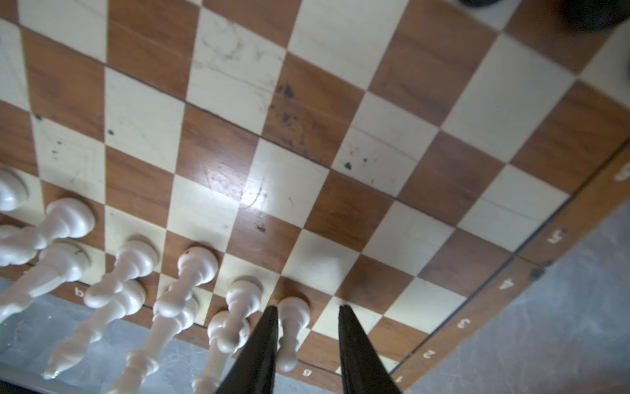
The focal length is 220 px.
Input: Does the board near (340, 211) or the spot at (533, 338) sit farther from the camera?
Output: The spot at (533, 338)
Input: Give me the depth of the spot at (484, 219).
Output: 7.9 cm
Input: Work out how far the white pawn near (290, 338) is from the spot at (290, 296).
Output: 1.6 cm
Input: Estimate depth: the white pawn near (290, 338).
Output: 9.0 cm
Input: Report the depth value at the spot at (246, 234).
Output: 9.0 cm
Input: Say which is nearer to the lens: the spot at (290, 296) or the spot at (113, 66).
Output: The spot at (113, 66)
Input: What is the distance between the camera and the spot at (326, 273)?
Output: 9.5 cm
